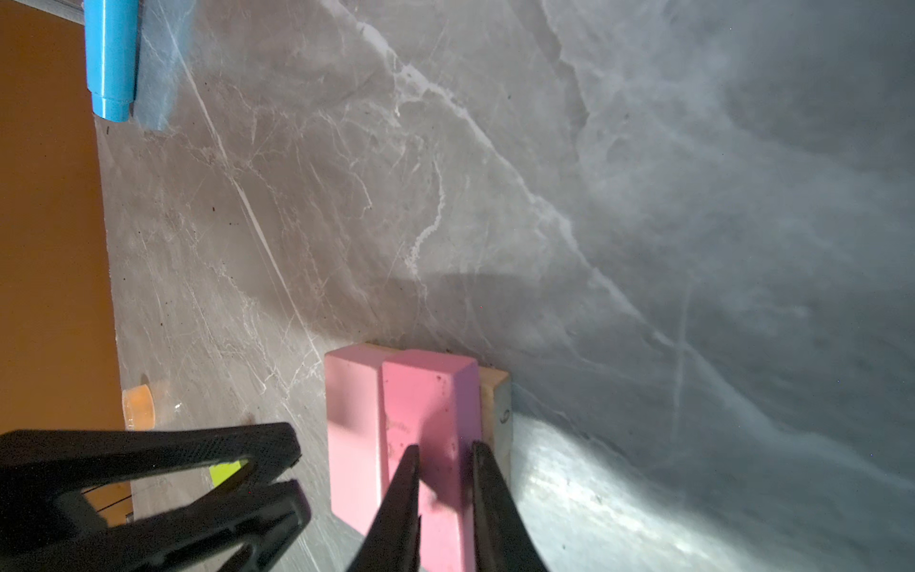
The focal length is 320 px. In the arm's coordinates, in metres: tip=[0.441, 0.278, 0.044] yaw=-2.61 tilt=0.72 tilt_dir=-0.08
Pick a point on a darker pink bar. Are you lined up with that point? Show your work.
Darker pink bar: pixel (431, 401)
Going straight down, the gripper lands at: (443, 460)
Offset right in the picture ≈ -0.002 m
Offset up in the picture ≈ 0.018 m
Picture right, in the arm's axes = (cos(yaw), sin(yaw)) = (cos(-2.61), sin(-2.61)) = (-0.862, -0.507)
Picture up, in the arm's axes = (-sin(yaw), cos(yaw)) = (0.507, -0.862)
Move = offset right · picture right + offset up · picture up = -0.002 · (-0.862, -0.507) + 0.018 · (0.507, -0.862) = (0.011, -0.015) m
Goal = tip + move = (0.441, 0.278) + (0.011, -0.015) = (0.452, 0.263) m
Length of the move = √(0.011² + (-0.015)²) = 0.019 m
Lined up (within 0.02 m)? 0.019 < 0.02, so yes
